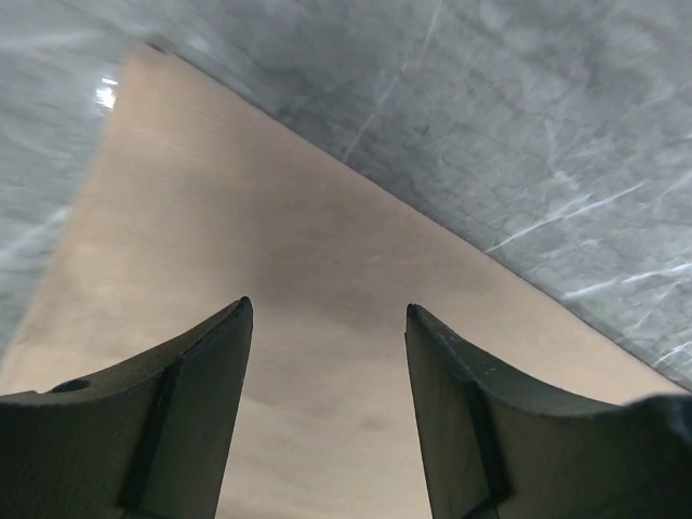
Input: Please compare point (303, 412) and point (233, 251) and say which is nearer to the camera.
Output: Closer: point (233, 251)
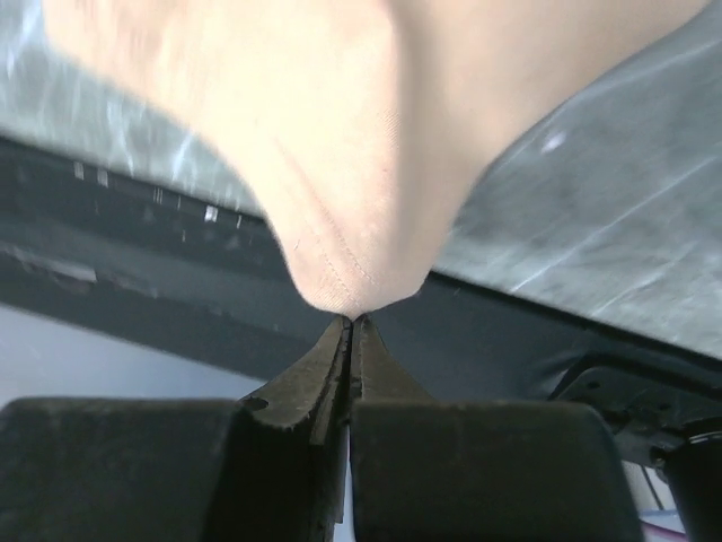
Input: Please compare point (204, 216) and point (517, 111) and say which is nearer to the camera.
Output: Closer: point (517, 111)
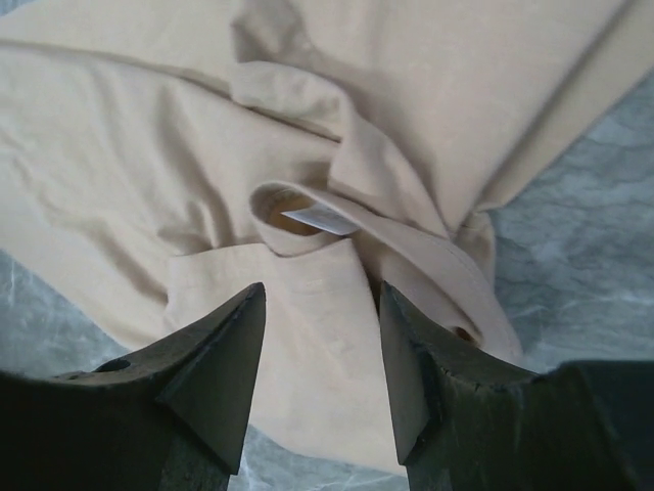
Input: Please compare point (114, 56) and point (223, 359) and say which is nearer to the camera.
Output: Closer: point (223, 359)
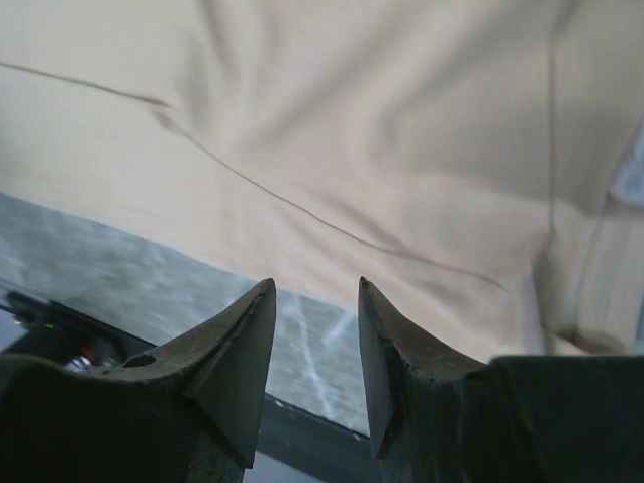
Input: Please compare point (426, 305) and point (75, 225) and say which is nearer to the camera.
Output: Closer: point (426, 305)
